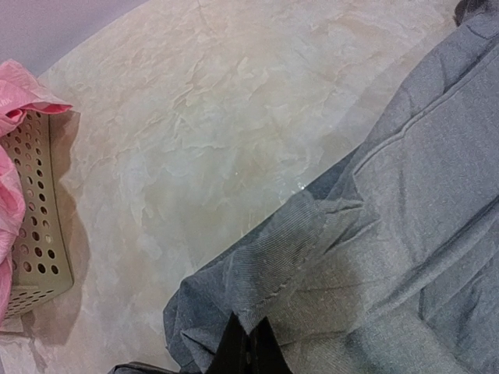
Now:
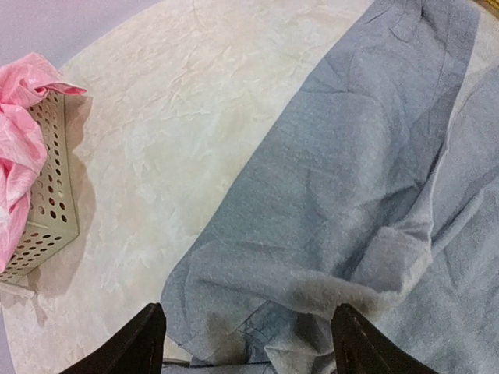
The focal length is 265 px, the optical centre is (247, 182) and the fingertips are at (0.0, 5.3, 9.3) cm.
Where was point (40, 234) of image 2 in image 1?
[29, 292]
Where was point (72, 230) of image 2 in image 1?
[66, 280]
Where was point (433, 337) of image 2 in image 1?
out of view
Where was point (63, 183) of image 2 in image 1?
[50, 223]
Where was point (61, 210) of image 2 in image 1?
[50, 260]
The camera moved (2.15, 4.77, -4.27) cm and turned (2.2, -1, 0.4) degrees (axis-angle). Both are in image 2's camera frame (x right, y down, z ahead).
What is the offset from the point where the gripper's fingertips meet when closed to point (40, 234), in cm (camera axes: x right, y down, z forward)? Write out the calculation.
Match in image 1: (29, 292)
Lens distortion: too large to triangulate
Depth by eye: about 19.5 cm
Right of the camera: about -19.5 cm
Down from the camera: about 4.9 cm
From the fingertips = (right, down, depth) - fingertips = (-19.5, 4.9, 19.5) - (0.0, 5.3, 9.3) = (-19.5, -0.4, 10.2) cm
Is that point where the fingertips would close? no
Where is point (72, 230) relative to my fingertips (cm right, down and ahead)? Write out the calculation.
Match in image 1: (66, 280)
Lens distortion: too large to triangulate
Depth by eye: about 23.0 cm
Right of the camera: about -18.0 cm
Down from the camera: about 4.9 cm
From the fingertips = (right, down, depth) - fingertips = (-18.0, 4.9, 23.0) - (0.0, 5.3, 9.3) = (-18.0, -0.4, 13.7) cm
Is that point where the fingertips would close? no
